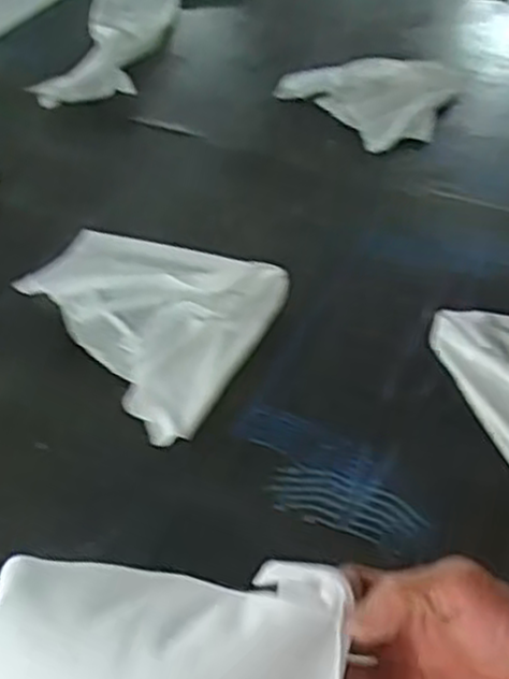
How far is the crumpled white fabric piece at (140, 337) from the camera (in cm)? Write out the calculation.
Endpoints: (81, 231), (223, 392)
Actual span ≈ 20.7 cm
Span in the image = sqrt((223 - 81)^2 + (392 - 231)^2) = 215 px
Focal length ≈ 830 px
Distance from the camera = focal length * actual span / span in the image = 830 * 20.7 / 215 = 79.9 cm
